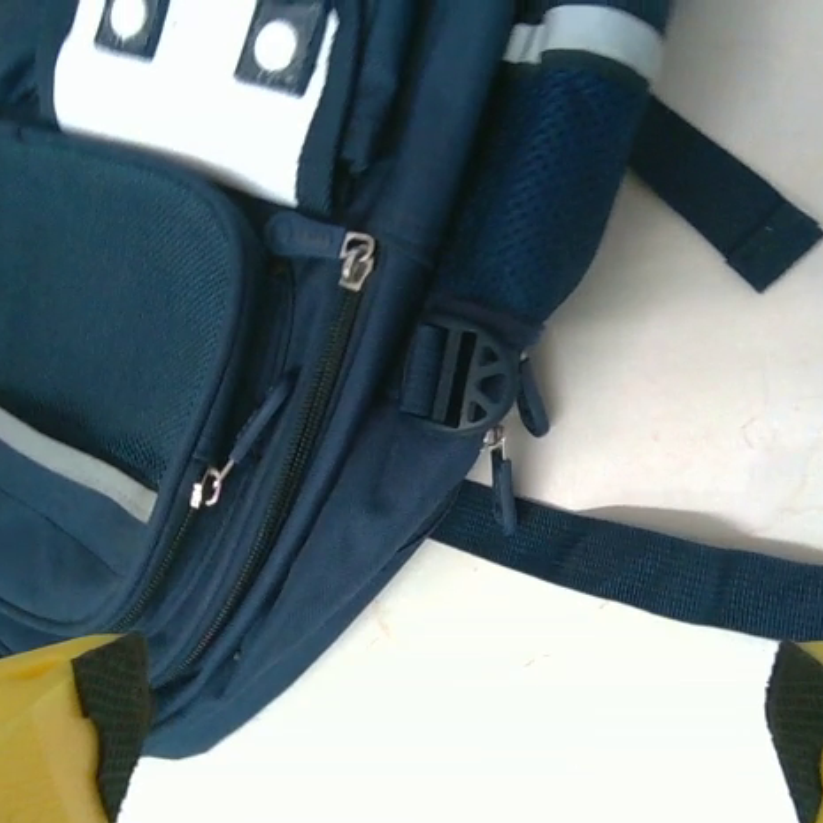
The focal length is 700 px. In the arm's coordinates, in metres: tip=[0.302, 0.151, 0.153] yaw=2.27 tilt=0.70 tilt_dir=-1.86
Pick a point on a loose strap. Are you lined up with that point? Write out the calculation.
Loose strap: pixel (684, 576)
Where the gripper would land if it went straight down: (640, 576)
Error right in the picture ≈ 0.013 m
Error up in the picture ≈ 0.001 m
Picture right, in the arm's axes = (cos(yaw), sin(yaw)) = (cos(2.27), sin(2.27)) = (-0.644, 0.765)
Picture up, in the arm's axes = (-sin(yaw), cos(yaw)) = (-0.765, -0.644)
Move = error right · picture right + error up · picture up = 0.013 · (-0.644, 0.765) + 0.001 · (-0.765, -0.644) = (-0.009, 0.009) m
Goal = tip + move = (0.302, 0.151) + (-0.009, 0.009) = (0.293, 0.160) m
Distance to move = √((-0.009)² + 0.009²) = 0.013 m
Lined up (within 0.02 m)? 0.013 < 0.02, so yes
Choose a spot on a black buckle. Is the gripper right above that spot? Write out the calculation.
Black buckle: pixel (462, 372)
Where the gripper would land if it went straight down: (640, 576)
Error right in the picture ≈ -0.037 m
Error up in the picture ≈ 0.057 m
Picture right, in the arm's axes = (cos(yaw), sin(yaw)) = (cos(2.27), sin(2.27)) = (-0.644, 0.765)
Picture up, in the arm's axes = (-sin(yaw), cos(yaw)) = (-0.765, -0.644)
Move = error right · picture right + error up · picture up = -0.037 · (-0.644, 0.765) + 0.057 · (-0.765, -0.644) = (-0.020, -0.065) m
Goal = tip + move = (0.302, 0.151) + (-0.020, -0.065) = (0.282, 0.086) m
Distance to move = √((-0.020)² + (-0.065)²) = 0.068 m
Lined up (within 0.02 m)? 0.068 ≥ 0.02, so no
